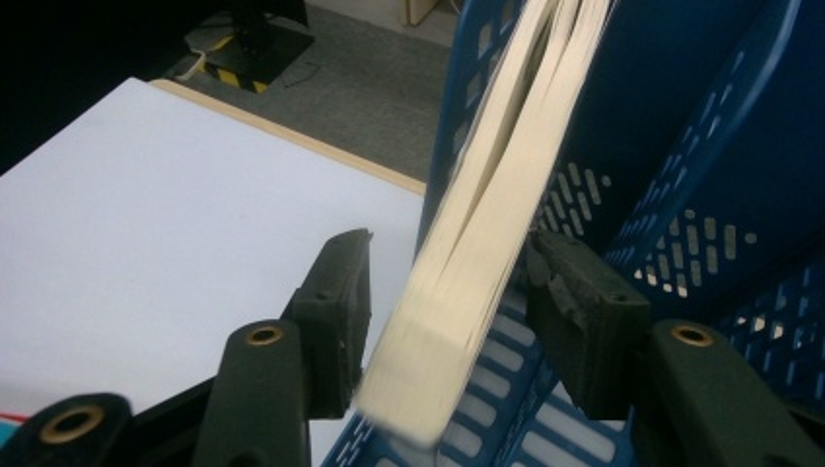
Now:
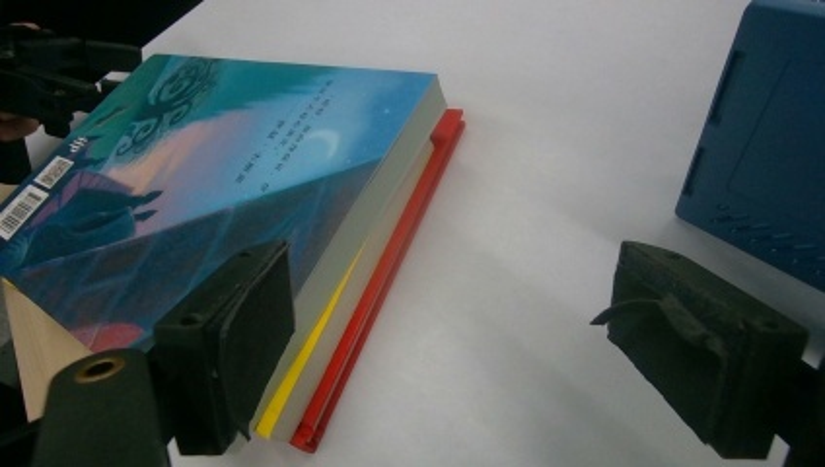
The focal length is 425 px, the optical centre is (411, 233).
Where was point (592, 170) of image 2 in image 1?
out of view
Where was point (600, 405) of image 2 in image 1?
out of view
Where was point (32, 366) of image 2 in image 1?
out of view
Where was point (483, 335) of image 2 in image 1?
out of view
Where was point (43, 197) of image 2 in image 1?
out of view
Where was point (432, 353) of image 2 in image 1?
out of view
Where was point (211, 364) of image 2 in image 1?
on the gripper
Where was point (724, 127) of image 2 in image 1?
out of view
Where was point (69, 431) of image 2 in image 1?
on the gripper
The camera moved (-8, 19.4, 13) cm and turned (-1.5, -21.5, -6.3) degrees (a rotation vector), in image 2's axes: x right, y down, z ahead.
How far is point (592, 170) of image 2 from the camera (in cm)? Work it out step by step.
Match in image 1: out of view, so can't triangulate
Estimated depth ≈ 19.1 cm
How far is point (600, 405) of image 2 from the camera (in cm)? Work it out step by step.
Match in image 1: out of view, so can't triangulate
Estimated depth ≈ 14.2 cm
